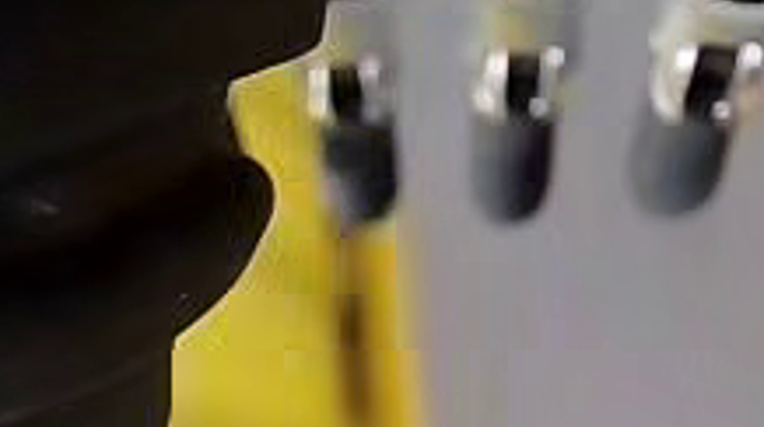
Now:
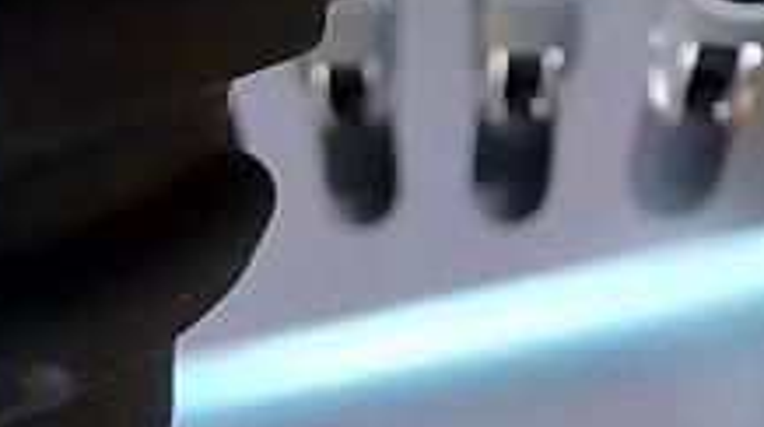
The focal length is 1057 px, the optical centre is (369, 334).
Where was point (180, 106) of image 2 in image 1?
on the gripper
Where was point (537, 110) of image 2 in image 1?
on the gripper
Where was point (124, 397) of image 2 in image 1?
on the gripper
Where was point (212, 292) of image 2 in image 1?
on the gripper
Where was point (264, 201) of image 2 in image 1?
on the gripper
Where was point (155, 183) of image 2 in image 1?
on the gripper
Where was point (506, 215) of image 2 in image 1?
on the gripper
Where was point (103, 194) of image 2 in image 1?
on the gripper
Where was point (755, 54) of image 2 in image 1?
on the gripper
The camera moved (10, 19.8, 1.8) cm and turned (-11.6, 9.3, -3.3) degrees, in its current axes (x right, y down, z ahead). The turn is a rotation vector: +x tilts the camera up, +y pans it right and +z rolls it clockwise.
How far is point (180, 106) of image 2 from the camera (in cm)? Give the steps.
In image 1: it moves with the camera, so can't triangulate
Depth by eye ~ 6.5 cm
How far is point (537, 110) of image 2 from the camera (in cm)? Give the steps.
In image 1: it moves with the camera, so can't triangulate
Depth by eye ~ 19.2 cm
